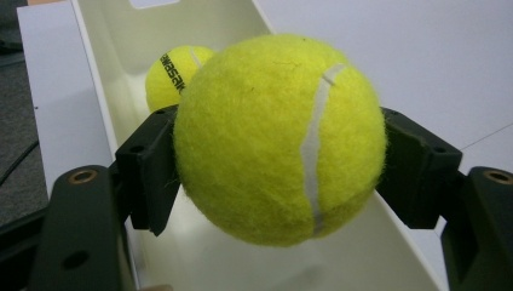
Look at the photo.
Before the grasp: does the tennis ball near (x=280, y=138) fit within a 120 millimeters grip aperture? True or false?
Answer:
True
